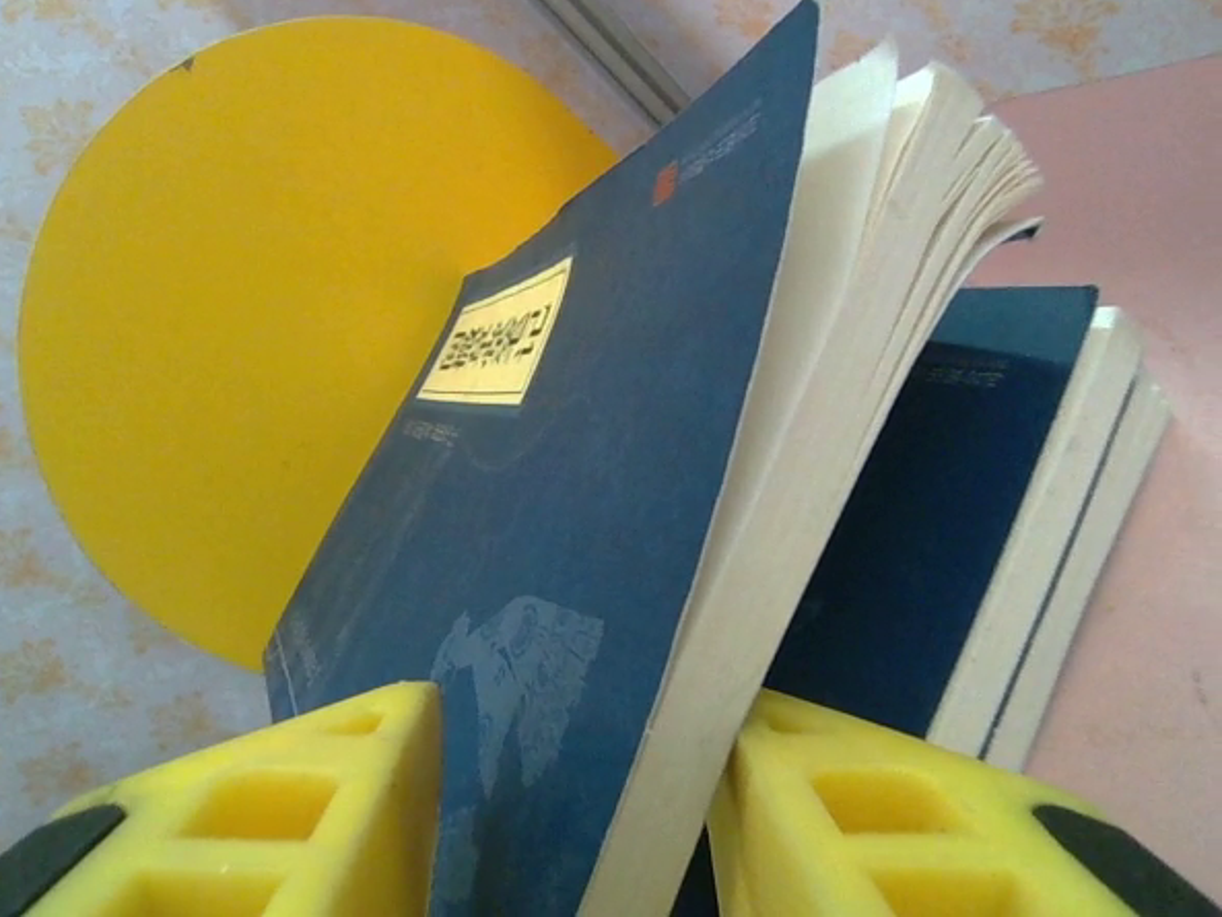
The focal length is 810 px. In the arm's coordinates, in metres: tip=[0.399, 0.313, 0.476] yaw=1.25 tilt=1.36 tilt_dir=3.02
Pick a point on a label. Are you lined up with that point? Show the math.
Label: pixel (487, 361)
Going straight down, the gripper lands at: (574, 718)
Error right in the image ≈ -0.031 m
Error up in the image ≈ 0.097 m
Image right, in the arm's axes = (cos(yaw), sin(yaw)) = (cos(1.25), sin(1.25)) = (0.315, 0.949)
Image up, in the arm's axes = (-sin(yaw), cos(yaw)) = (-0.949, 0.315)
Move = error right × image right + error up × image up = -0.031 × (0.315, 0.949) + 0.097 × (-0.949, 0.315) = (-0.102, 0.001) m
Goal = tip + move = (0.399, 0.313) + (-0.102, 0.001) = (0.297, 0.314) m
Length of the move = √((-0.102)² + 0.001²) = 0.102 m
Lined up (within 0.02 m)? 0.102 ≥ 0.02, so no
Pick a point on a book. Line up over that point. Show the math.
Book: pixel (578, 534)
Going straight down, the gripper lands at: (574, 718)
Error right in the image ≈ 0.006 m
Error up in the image ≈ 0.020 m
Image right, in the arm's axes = (cos(yaw), sin(yaw)) = (cos(1.25), sin(1.25)) = (0.315, 0.949)
Image up, in the arm's axes = (-sin(yaw), cos(yaw)) = (-0.949, 0.315)
Move = error right × image right + error up × image up = 0.006 × (0.315, 0.949) + 0.020 × (-0.949, 0.315) = (-0.017, 0.012) m
Goal = tip + move = (0.399, 0.313) + (-0.017, 0.012) = (0.382, 0.325) m
Length of the move = √((-0.017)² + 0.012²) = 0.021 m
Lined up already (within 0.02 m)? 0.021 ≥ 0.02, so no
